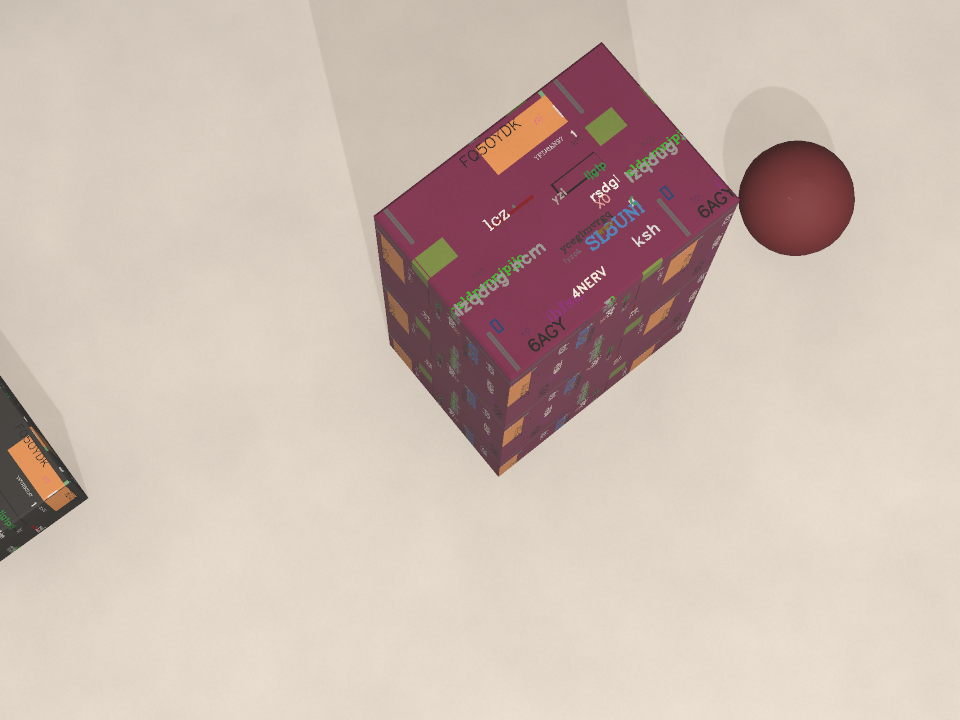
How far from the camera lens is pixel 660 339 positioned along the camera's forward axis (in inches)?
29.13

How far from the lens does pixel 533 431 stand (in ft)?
2.332

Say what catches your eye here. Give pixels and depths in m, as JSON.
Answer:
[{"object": "box", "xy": [549, 256], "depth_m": 0.599}]

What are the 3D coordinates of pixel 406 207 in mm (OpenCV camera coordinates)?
(-22, -45, 602)

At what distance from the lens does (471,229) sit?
60.1cm

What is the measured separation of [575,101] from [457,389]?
124 millimetres

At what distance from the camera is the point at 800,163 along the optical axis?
0.733 metres

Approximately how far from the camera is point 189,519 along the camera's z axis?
2.435 feet

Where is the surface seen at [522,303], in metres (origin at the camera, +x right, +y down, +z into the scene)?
(0.013, -0.017, 0.595)

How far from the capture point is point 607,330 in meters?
0.638

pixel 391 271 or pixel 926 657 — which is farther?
pixel 926 657

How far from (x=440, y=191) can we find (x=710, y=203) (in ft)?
0.265

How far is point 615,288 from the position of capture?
59.7 centimetres

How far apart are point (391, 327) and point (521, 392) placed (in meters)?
0.113

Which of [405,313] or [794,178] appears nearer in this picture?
[405,313]

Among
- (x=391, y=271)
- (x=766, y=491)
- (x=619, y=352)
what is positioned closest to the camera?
(x=391, y=271)

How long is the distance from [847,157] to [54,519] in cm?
32.9

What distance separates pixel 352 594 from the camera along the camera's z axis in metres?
0.737
